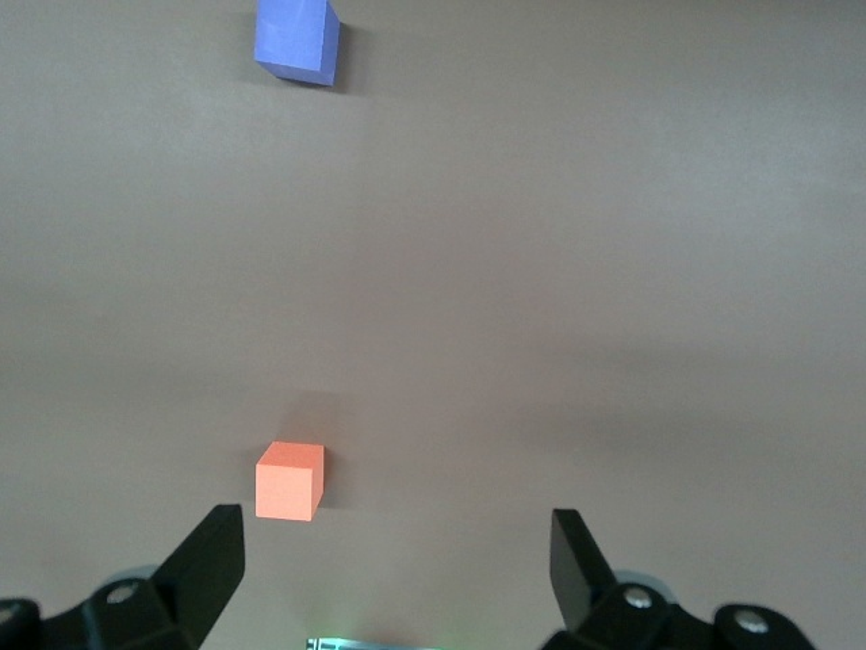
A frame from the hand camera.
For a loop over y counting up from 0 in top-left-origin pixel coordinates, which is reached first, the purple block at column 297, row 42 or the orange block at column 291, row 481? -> The purple block
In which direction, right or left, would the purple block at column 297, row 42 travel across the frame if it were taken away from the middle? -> Left
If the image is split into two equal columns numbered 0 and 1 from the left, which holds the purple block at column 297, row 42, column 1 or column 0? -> Column 0
